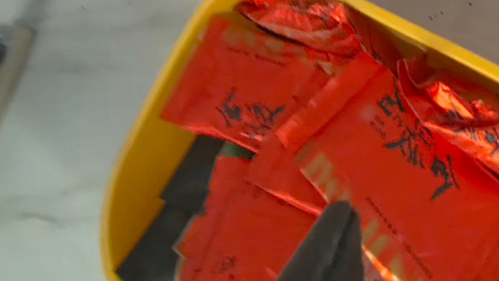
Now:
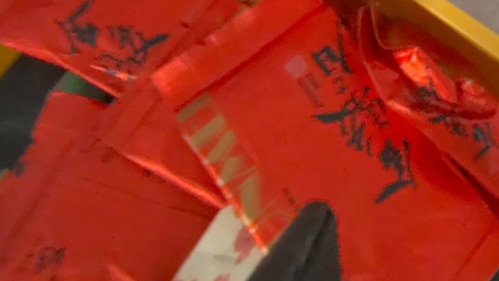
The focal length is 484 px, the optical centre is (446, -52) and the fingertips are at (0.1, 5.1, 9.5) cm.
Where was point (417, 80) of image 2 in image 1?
[444, 106]
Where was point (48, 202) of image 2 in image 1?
[223, 228]
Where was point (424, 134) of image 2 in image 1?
[459, 147]
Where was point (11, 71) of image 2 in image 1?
[192, 147]
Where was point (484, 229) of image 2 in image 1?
out of view
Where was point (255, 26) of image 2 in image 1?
[339, 90]
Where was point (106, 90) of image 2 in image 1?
[250, 149]
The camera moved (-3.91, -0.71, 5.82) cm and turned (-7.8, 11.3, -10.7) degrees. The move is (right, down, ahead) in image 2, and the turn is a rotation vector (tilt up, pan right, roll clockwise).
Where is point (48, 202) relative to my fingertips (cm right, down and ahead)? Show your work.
Match in image 1: (223, 228)
Lens distortion: small, but non-square pixels can throw off triangulation
Estimated depth ~ 14.4 cm
Right of the camera ~ -11.9 cm
Down from the camera ~ 7.1 cm
From the fingertips = (right, down, depth) - fingertips = (-11.9, 7.1, 14.4) - (0.1, 5.1, 9.5) = (-12.0, 2.0, 4.9) cm
Between the fingers? no
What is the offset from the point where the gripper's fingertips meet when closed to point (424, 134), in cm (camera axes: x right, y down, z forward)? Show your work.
Match in image 1: (459, 147)
Lens distortion: small
Without the rotation = (459, 147) rotated by (7.8, -11.3, 10.7) degrees = (334, 67)
Shift in x = 334 - 424 = -90 px
Pixels from centre = 334 - 446 = -112 px
Depth = (focal length * move right - pixels from centre * move ahead) / shift = (484 * (-3.91) - (-112) * 5.82) / (-90) = (-1892.44 - (-651.84)) / (-90) = -1240.6 / (-90) = 13.8 cm
Right of the camera ~ -0.6 cm
Down from the camera ~ 4.9 cm
From the fingertips = (right, down, depth) - fingertips = (-0.6, 4.9, 13.8) - (0.1, 5.1, 9.5) = (-0.7, -0.2, 4.3) cm
Between the fingers? no
